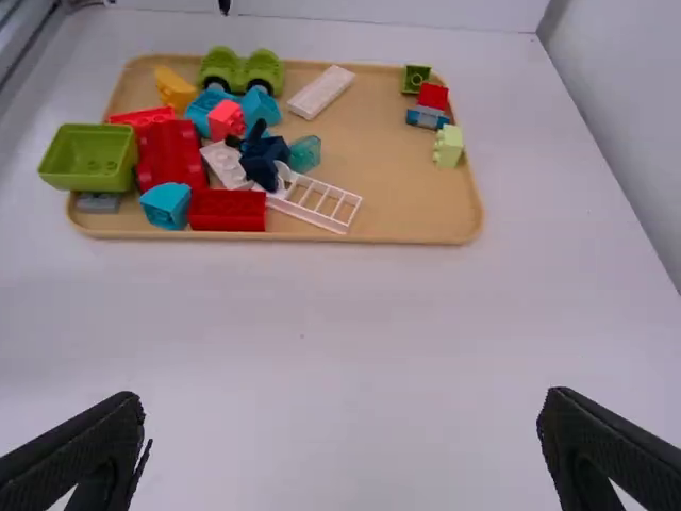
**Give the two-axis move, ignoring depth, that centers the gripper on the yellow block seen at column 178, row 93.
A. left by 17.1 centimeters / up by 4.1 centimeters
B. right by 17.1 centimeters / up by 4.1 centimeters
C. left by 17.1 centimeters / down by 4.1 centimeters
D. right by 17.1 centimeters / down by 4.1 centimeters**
A.

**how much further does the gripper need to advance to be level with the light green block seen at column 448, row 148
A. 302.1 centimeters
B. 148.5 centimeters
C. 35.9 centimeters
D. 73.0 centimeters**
C.

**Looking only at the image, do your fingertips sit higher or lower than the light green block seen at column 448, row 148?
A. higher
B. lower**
B.

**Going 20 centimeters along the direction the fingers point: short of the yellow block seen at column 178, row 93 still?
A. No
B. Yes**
B.

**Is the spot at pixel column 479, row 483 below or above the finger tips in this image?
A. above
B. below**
B.

